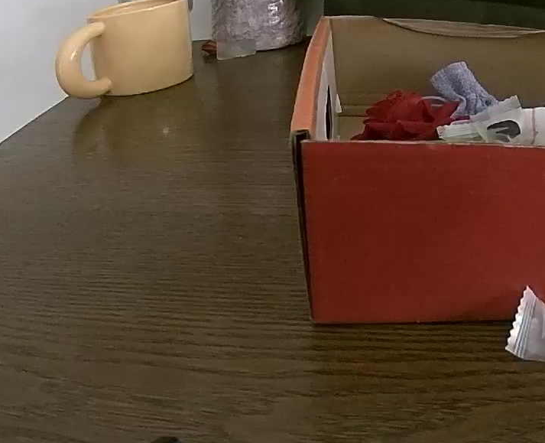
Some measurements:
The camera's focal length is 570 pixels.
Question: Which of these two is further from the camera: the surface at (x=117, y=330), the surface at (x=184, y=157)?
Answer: The surface at (x=184, y=157)

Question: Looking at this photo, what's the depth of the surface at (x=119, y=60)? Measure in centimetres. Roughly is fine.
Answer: About 49 cm

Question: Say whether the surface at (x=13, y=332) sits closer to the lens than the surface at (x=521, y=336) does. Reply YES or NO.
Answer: NO

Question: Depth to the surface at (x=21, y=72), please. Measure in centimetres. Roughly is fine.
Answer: About 83 cm

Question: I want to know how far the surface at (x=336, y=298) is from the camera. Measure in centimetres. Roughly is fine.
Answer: About 20 cm

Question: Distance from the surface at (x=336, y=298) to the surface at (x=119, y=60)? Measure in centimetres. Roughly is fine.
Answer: About 37 cm

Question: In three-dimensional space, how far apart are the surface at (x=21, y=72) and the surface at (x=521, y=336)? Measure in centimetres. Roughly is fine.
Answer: About 86 cm

